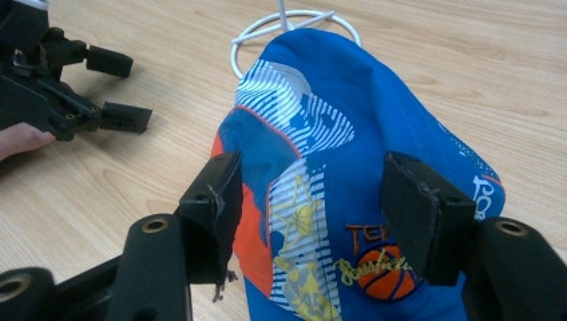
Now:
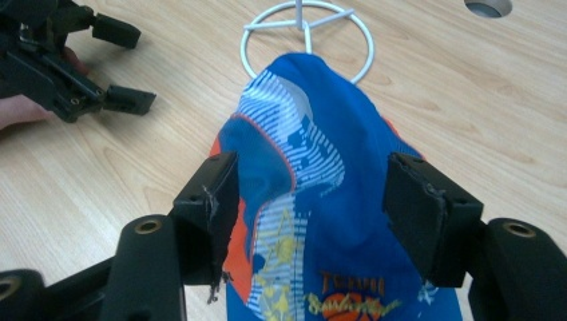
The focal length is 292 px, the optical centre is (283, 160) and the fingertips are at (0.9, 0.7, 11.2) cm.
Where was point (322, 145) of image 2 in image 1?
[325, 114]
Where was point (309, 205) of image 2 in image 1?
[323, 159]
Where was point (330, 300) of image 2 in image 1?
[365, 262]
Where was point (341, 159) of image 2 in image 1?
[349, 121]
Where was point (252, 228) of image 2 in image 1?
[264, 208]
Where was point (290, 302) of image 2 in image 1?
[319, 278]
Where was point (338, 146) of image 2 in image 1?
[344, 109]
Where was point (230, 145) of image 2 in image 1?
[231, 137]
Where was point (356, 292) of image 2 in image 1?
[391, 243]
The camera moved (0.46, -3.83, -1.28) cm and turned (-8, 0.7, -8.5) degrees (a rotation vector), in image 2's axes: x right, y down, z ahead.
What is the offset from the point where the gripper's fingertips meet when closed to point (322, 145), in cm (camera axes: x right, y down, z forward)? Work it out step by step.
Same point in image 1: (325, 114)
Lens distortion: small
Without the rotation = (325, 114) rotated by (8, -0.7, 8.5) degrees = (332, 78)
Shift in y = 78 - 145 = -67 px
Pixels from centre = 78 - 160 = -82 px
Depth = (focal length · move down - pixels from centre · move ahead) / shift = (292 · (-3.83) - (-82) · (-1.28)) / (-67) = (-1118.36 - 104.96) / (-67) = -1223.32 / (-67) = 18.3 cm
Right of the camera = (x - centre x) · depth / focal length = (322 - 283) · 18.3 / 292 = 2.4 cm
Down from the camera = (y - centre y) · depth / focal length = (145 - 160) · 18.3 / 292 = -0.9 cm
From the fingertips = (right, down, depth) - fingertips = (2.4, -0.9, 18.3) - (0.9, 0.7, 11.2) = (1.5, -1.6, 7.1) cm
Would the fingertips close on that exact spot? no
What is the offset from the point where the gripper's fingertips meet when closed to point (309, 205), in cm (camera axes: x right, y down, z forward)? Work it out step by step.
Same point in image 1: (323, 159)
Lens distortion: small
Without the rotation = (323, 159) rotated by (8, -0.7, 8.5) degrees = (322, 124)
Shift in y = 124 - 205 = -81 px
Pixels from centre = 124 - 160 = -36 px
Depth = (focal length · move down - pixels from centre · move ahead) / shift = (292 · (-3.83) - (-36) · (-1.28)) / (-81) = (-1118.36 - 46.08) / (-81) = -1164.44 / (-81) = 14.4 cm
Right of the camera = (x - centre x) · depth / focal length = (309 - 283) · 14.4 / 292 = 1.3 cm
Down from the camera = (y - centre y) · depth / focal length = (205 - 160) · 14.4 / 292 = 2.2 cm
From the fingertips = (right, down, depth) - fingertips = (1.3, 2.2, 14.4) - (0.9, 0.7, 11.2) = (0.4, 1.5, 3.2) cm
Would the fingertips close on that exact spot? no
